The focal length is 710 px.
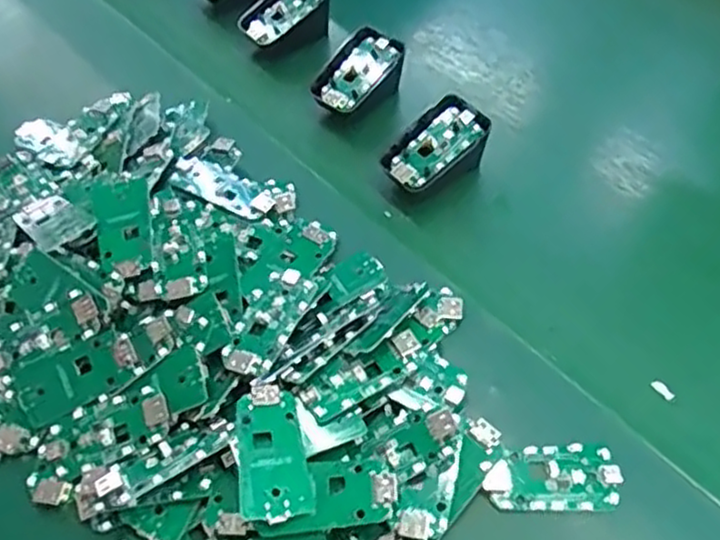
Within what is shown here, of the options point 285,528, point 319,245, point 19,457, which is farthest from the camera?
point 319,245

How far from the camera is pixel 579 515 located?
1.078 feet

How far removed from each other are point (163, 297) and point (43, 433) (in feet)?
0.293

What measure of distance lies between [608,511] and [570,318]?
0.380 feet

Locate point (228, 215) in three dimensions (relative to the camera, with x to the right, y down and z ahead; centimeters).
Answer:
(-7.8, -3.2, 42.1)

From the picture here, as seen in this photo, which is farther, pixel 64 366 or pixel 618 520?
pixel 64 366

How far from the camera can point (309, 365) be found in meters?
0.359

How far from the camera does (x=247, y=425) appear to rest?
33.8cm

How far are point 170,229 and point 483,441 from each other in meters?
0.208

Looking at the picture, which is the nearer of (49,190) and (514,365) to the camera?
(514,365)

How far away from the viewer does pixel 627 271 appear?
457 mm

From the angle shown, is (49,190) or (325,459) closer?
(325,459)

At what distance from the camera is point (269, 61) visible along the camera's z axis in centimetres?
55.3

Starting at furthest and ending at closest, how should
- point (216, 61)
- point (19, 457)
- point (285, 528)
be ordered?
point (216, 61), point (19, 457), point (285, 528)

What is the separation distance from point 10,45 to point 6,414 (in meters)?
0.546

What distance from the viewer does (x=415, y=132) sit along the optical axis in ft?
1.510

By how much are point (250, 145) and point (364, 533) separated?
264 mm

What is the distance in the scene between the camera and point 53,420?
1.193ft

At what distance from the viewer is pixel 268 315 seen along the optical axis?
375 mm

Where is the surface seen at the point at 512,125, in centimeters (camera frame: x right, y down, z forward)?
(11.2, -10.7, 51.5)

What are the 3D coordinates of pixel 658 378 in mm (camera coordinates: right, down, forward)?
(162, 59, 380)

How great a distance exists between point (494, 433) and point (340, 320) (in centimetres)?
9.7

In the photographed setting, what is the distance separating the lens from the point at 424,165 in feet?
1.466
